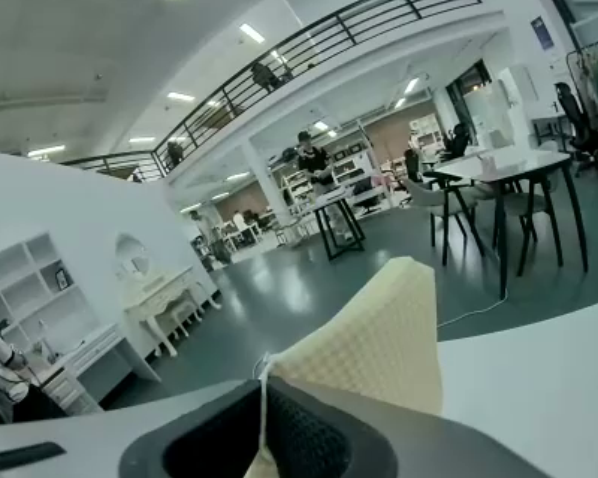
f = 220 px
Prompt: How far does the camera sit from pixel <323, 305>?
Response: It's roughly 2.07 metres from the lens.

Prompt: In terms of distance to the camera, which is greater: pixel <331, 305> or pixel <192, 277>?
Response: The farther one is pixel <192, 277>.

Prompt: Is pixel <238, 336> at a shallower depth than pixel <398, 129>?
Response: Yes

Prompt: Please report the distance between the lens and pixel <178, 381>.
Response: Around 1.67 metres.

Prompt: Work out how far pixel <238, 336> is from pixel <331, 305>.
Response: I get 1.00 metres.

Prompt: How distant is pixel <398, 129> from pixel <192, 277>?
Response: 6.70 metres or so.

Prompt: distance from camera to pixel <157, 387>?
Response: Depth: 1.66 metres.

